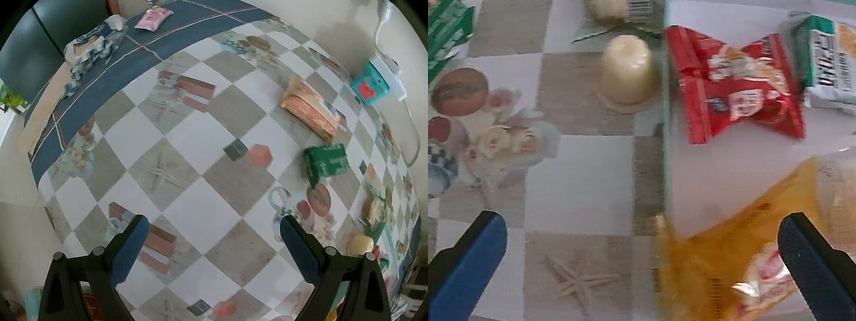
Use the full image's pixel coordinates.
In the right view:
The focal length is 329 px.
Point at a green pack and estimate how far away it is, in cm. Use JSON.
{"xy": [437, 43], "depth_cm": 21.1}
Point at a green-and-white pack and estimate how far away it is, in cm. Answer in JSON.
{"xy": [836, 62], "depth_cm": 19.6}
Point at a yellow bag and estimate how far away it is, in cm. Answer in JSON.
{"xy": [735, 275], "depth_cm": 12.4}
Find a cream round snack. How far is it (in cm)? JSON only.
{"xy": [629, 70], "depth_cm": 19.1}
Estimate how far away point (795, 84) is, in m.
0.206
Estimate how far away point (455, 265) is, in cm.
7.1
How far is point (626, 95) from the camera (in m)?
0.208
